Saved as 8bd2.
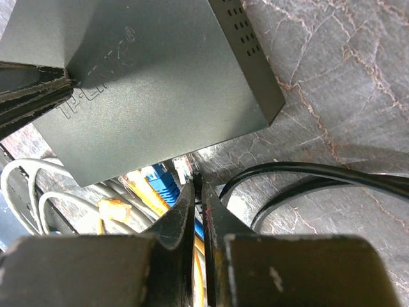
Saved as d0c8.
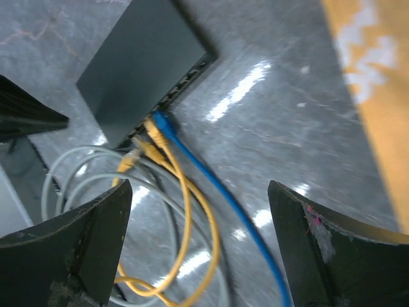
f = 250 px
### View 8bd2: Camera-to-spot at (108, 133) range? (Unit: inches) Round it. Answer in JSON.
{"estimate_in": 5}

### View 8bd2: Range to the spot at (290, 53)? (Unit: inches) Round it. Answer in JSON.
{"estimate_in": 4}

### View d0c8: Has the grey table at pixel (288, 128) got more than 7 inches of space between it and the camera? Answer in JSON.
{"estimate": true}

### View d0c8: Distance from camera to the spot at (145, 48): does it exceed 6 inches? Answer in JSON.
{"estimate": true}

